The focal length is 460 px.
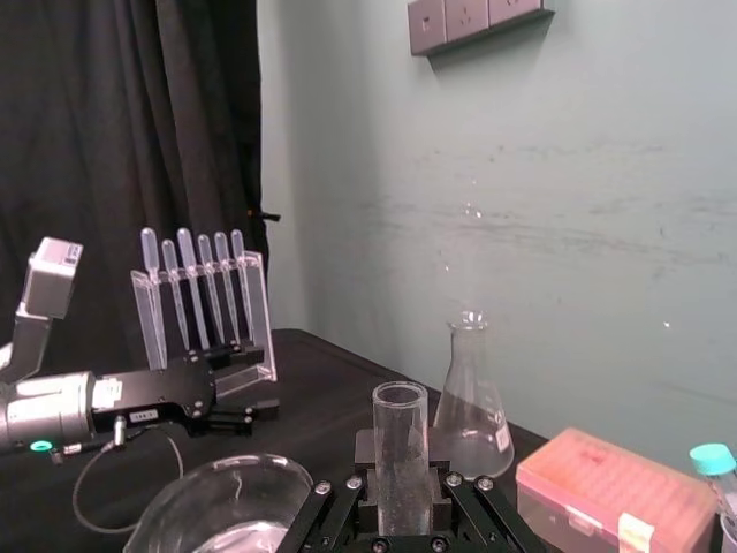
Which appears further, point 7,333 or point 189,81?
point 7,333

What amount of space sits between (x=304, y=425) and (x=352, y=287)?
2.336 ft

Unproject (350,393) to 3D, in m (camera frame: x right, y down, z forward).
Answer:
(-0.031, 0.152, 0.629)

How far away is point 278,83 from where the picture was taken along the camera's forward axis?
133.8 centimetres

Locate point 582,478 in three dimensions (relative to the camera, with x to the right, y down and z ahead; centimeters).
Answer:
(16.5, 15.3, 35.4)

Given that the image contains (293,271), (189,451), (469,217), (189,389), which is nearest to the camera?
(189,389)

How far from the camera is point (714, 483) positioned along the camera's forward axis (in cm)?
28.5

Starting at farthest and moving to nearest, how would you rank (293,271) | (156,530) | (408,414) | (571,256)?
(293,271)
(571,256)
(156,530)
(408,414)

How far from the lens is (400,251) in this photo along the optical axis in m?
1.061

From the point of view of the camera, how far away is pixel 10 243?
3.443ft

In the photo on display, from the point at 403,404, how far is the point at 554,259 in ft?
2.224

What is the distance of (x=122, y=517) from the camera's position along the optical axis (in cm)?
42.2

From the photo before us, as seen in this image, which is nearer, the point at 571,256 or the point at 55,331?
the point at 571,256

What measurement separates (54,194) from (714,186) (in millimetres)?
1290

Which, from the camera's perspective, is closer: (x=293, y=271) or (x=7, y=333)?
(x=7, y=333)

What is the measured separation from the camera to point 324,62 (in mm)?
1143

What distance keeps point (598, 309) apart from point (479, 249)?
0.245m

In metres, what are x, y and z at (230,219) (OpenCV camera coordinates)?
(-0.315, -0.143, 1.006)

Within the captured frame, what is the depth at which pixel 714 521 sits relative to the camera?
32.1 centimetres

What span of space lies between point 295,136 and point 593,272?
3.085 ft

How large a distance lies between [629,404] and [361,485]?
695 mm

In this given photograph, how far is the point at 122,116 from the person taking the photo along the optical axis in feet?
3.427

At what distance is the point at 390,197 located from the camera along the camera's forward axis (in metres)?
1.047
